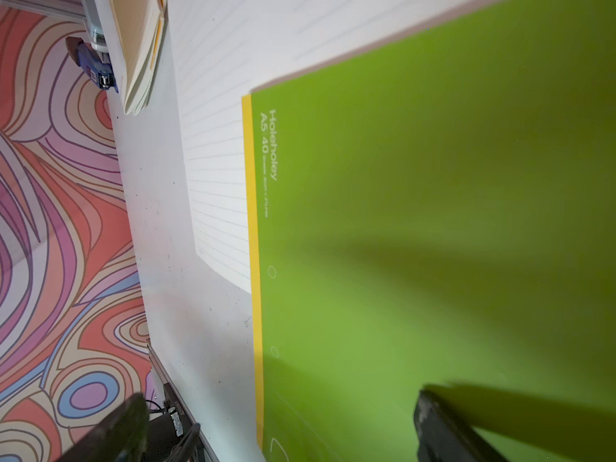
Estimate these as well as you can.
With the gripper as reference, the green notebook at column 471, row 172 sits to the right.
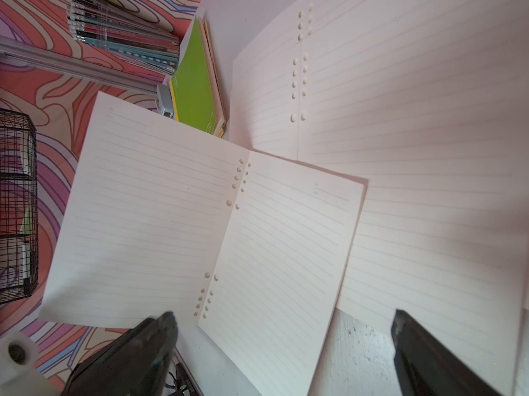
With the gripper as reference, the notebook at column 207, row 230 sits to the left.
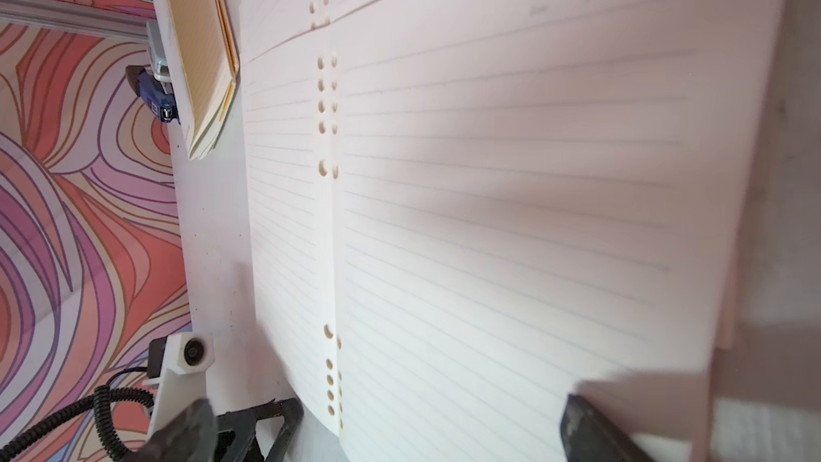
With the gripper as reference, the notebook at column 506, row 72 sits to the right.
